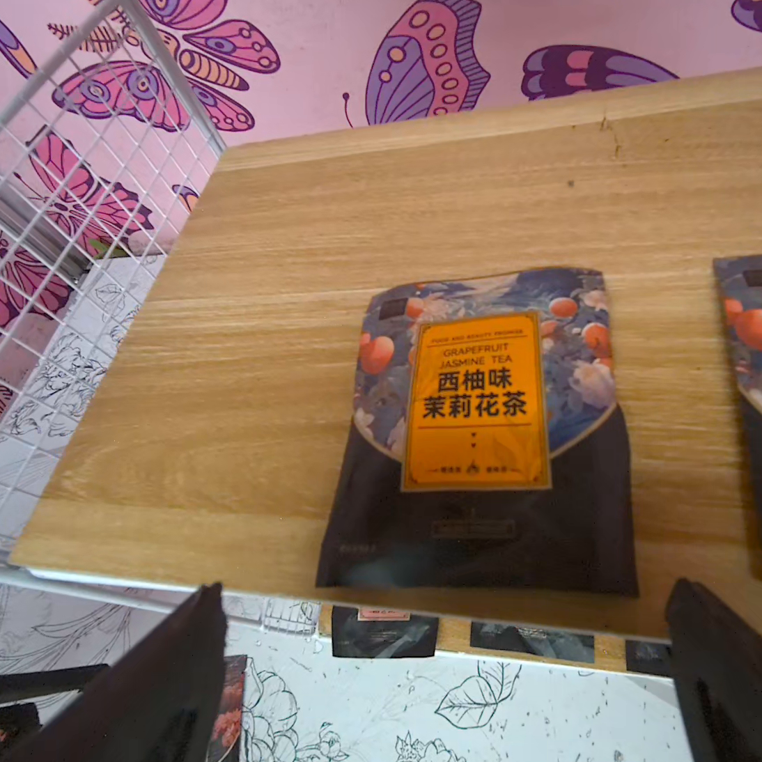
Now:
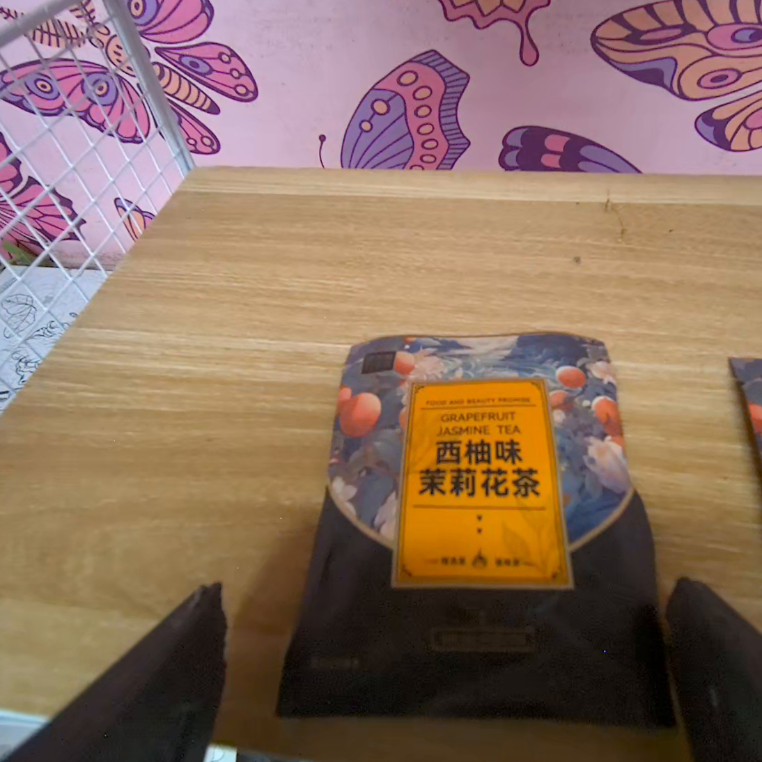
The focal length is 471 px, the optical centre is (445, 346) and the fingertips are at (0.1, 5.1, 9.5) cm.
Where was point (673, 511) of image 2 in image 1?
[647, 401]
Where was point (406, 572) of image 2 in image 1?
[412, 480]
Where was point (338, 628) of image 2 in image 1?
[359, 523]
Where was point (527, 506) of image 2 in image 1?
[515, 423]
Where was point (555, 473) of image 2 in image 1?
[541, 393]
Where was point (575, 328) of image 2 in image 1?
[567, 252]
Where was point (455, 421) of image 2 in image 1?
[456, 354]
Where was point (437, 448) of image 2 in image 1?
[439, 378]
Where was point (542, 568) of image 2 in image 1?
[526, 473]
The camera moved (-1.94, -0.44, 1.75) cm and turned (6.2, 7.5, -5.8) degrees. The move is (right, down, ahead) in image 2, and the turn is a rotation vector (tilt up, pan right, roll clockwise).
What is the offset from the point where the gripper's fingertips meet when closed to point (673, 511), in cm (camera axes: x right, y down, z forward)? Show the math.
Match in image 1: (647, 401)
Lens distortion: small
With the camera's turn undone = (647, 401) rotated by (-6.2, -7.5, 5.8) degrees = (572, 467)
Shift in x = 572 - 673 = -101 px
Pixels from centre = 572 - 445 = 127 px
Depth = (focal length · move right - pixels from centre · move ahead) / shift = (471 · (-1.94) - 127 · 1.75) / (-101) = (-913.74 - 222.25) / (-101) = -1135.99 / (-101) = 11.2 cm
Right of the camera ≈ 5.5 cm
Down from the camera ≈ 3.7 cm
From the fingertips = (right, down, depth) - fingertips = (5.5, 3.7, 11.2) - (0.1, 5.1, 9.5) = (5.4, -1.4, 1.7) cm
Between the fingers? no
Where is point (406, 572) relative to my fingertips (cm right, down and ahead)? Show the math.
Match in image 1: (412, 480)
Lens distortion: small
With the camera's turn undone = (412, 480) rotated by (-6.2, -7.5, 5.8) degrees = (330, 533)
Shift in x = 330 - 406 = -76 px
Pixels from centre = 330 - 445 = -115 px
Depth = (focal length · move right - pixels from centre · move ahead) / shift = (471 · (-1.94) - (-115) · 1.75) / (-76) = (-913.74 - (-201.25)) / (-76) = -712.49 / (-76) = 9.4 cm
Right of the camera ≈ -0.8 cm
Down from the camera ≈ 4.2 cm
From the fingertips = (right, down, depth) - fingertips = (-0.8, 4.2, 9.4) - (0.1, 5.1, 9.5) = (-0.9, -0.9, -0.1) cm
Between the fingers? yes
